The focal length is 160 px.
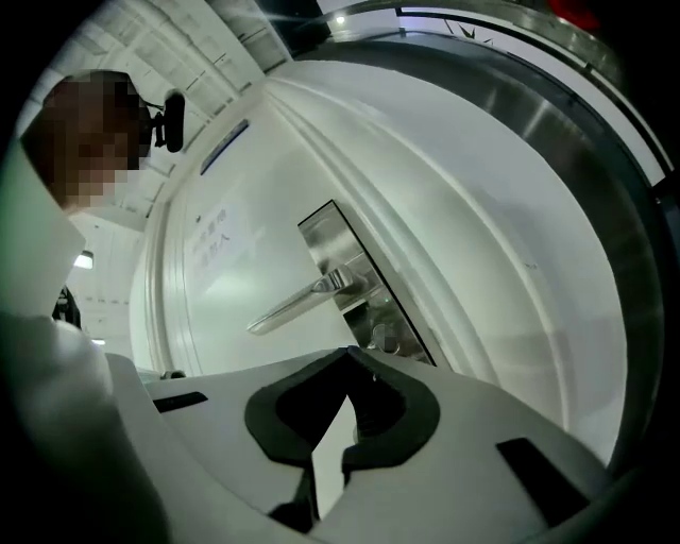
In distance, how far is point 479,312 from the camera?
0.119m

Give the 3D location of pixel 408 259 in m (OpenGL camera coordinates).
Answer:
(0.065, 0.010, -0.153)

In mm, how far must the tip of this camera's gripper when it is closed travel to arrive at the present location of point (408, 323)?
99

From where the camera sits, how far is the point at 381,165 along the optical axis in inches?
6.73

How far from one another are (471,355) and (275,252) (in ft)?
0.964

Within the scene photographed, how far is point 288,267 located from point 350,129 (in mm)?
233

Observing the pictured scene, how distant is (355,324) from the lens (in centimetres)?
18.1

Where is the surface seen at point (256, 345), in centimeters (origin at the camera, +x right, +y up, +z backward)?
(-14.9, -13.0, -24.1)

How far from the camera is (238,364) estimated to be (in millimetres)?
248

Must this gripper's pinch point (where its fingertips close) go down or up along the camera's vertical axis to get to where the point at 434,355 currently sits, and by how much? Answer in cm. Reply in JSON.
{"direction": "down", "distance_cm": 4.3}

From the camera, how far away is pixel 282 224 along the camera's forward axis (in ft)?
0.856

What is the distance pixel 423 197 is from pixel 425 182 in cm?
1.8

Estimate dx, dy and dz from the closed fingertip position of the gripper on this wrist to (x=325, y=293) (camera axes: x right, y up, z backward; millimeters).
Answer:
(-9, 32, -36)

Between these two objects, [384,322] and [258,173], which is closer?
[384,322]

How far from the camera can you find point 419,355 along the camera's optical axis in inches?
6.07

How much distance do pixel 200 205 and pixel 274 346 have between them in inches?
20.63

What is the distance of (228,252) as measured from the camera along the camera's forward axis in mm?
299

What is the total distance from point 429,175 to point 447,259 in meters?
0.092

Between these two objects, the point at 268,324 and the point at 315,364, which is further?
the point at 268,324

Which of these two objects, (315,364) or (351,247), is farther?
(351,247)

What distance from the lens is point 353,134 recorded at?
0.192 meters

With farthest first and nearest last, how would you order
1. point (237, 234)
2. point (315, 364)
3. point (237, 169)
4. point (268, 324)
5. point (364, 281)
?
point (237, 169) > point (237, 234) > point (364, 281) > point (268, 324) > point (315, 364)

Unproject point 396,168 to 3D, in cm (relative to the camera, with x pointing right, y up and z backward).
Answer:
(6.2, 11.8, -16.2)

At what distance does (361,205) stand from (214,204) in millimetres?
443

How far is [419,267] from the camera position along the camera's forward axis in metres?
0.148

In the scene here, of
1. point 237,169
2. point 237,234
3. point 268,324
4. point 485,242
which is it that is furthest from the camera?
point 237,169

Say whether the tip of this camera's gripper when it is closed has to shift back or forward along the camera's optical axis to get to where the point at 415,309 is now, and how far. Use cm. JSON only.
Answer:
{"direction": "forward", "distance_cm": 6.3}
